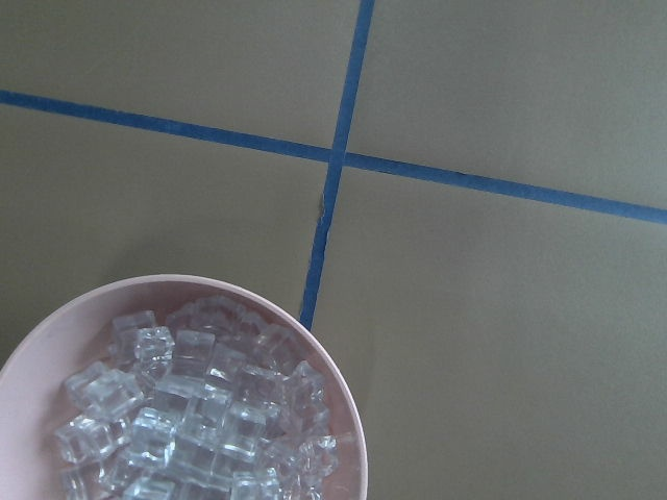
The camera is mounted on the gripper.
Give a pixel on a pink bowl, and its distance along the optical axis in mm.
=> (47, 348), 264 millimetres
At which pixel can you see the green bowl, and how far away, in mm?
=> Not in view.
